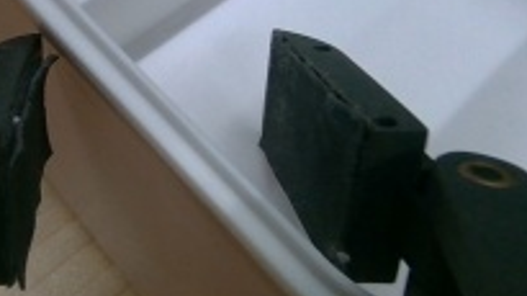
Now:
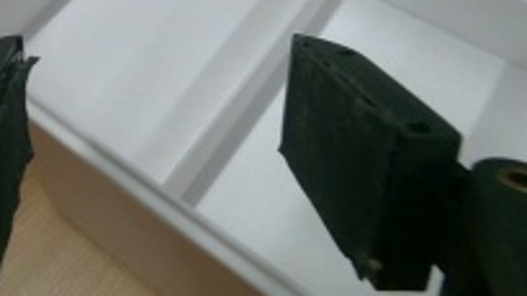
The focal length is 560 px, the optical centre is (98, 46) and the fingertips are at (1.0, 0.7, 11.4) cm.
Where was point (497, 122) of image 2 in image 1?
[524, 79]
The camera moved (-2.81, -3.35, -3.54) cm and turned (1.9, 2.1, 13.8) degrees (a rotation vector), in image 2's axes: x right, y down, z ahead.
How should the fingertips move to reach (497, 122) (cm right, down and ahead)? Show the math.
Match in image 1: (524, 79)
Lens distortion: small
With the camera's turn undone = (524, 79) rotated by (-1.9, -2.1, -13.8) degrees = (490, -1)
Parallax in y = -1 - 122 = -123 px
Pixels from centre = -1 - 46 = -47 px
Depth = (focal length * move down - pixels from centre * move ahead) / parallax = (560 * (-3.35) - (-47) * (-3.54)) / (-123) = (-1876 - 166.38) / (-123) = -2042.38 / (-123) = 16.6 cm
Right of the camera = (x - centre x) * depth / focal length = (497 - 98) * 16.6 / 560 = 11.8 cm
Down from the camera = (y - centre y) * depth / focal length = (122 - 46) * 16.6 / 560 = 2.3 cm
Offset = (right, down, depth) - fingertips = (11.8, 2.3, 16.6) - (1.0, 0.7, 11.4) = (10.8, 1.6, 5.2) cm
Is that point where the fingertips would close? no
